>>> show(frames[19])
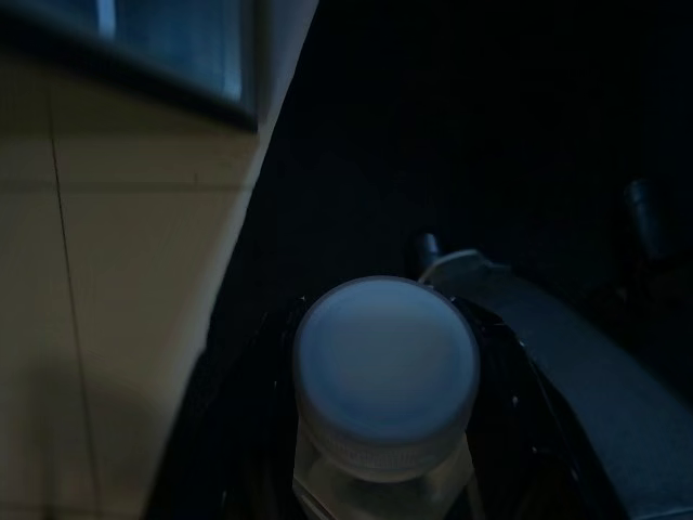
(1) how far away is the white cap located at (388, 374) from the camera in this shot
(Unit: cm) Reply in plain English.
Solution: The white cap located at (388, 374) sits about 7.6 centimetres away.
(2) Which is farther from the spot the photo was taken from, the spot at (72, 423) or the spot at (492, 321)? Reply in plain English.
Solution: The spot at (72, 423) lies farther out.
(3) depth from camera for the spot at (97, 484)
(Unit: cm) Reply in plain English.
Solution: Approximately 82.1 centimetres.
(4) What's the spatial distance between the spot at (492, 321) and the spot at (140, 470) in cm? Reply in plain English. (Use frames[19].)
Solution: I get 91.4 centimetres.
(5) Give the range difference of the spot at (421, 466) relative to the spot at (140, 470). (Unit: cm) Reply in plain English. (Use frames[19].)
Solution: Around -72.8 centimetres, I think.
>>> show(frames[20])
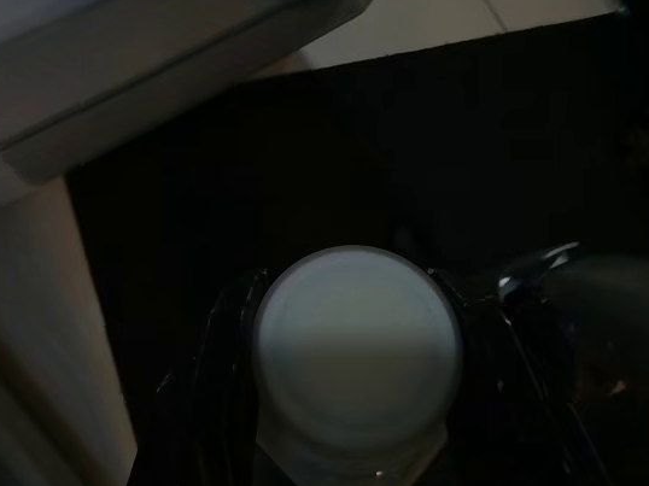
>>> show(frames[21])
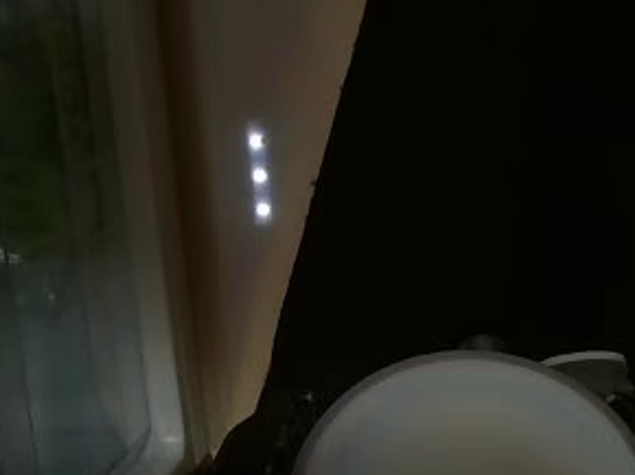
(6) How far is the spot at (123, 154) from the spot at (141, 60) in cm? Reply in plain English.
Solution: About 5.9 centimetres.
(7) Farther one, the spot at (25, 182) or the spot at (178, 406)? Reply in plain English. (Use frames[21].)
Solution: The spot at (178, 406) is further.
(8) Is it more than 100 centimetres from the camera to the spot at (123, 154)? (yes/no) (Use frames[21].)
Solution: no
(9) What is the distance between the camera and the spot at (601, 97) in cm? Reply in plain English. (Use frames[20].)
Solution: I'd estimate 81.2 centimetres.
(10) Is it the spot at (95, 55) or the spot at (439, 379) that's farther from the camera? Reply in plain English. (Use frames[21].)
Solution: The spot at (95, 55) is farther.
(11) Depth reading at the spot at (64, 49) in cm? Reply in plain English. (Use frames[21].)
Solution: Depth: 48.8 centimetres.
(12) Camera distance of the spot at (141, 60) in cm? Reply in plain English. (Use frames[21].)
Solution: 54.4 centimetres from the camera.
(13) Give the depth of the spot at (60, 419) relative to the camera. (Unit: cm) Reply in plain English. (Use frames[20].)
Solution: 55.0 centimetres, roughly.
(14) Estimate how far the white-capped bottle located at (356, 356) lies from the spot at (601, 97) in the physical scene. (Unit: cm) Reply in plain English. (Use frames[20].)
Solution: That's roughly 90.6 centimetres.
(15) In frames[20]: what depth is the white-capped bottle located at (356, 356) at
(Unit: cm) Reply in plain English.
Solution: 7.9 centimetres or so.
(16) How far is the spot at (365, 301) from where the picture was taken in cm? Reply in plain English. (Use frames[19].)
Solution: The spot at (365, 301) sits about 8.6 centimetres away.
